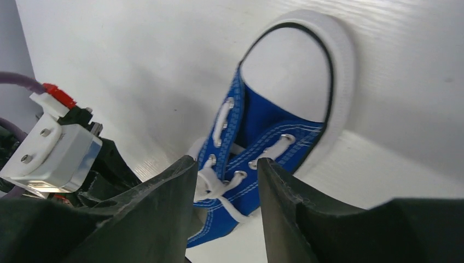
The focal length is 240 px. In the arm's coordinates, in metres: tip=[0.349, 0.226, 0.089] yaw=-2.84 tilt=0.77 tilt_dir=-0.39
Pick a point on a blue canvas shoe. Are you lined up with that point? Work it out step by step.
Blue canvas shoe: pixel (282, 115)
Going straight down, the gripper lands at: (254, 140)
Error right in the image ≈ 0.017 m
Error up in the image ≈ 0.022 m
Image right, in the arm's axes = (cos(yaw), sin(yaw)) = (cos(-2.84), sin(-2.84)) = (-0.955, -0.297)
Image up, in the arm's axes = (-sin(yaw), cos(yaw)) = (0.297, -0.955)
Move = error right × image right + error up × image up = 0.017 × (-0.955, -0.297) + 0.022 × (0.297, -0.955) = (-0.010, -0.026) m
Goal = tip + move = (0.349, 0.226) + (-0.010, -0.026) = (0.339, 0.200) m
Distance to move = √((-0.010)² + (-0.026)²) = 0.028 m
Lined up (within 0.02 m)? 0.028 ≥ 0.02, so no
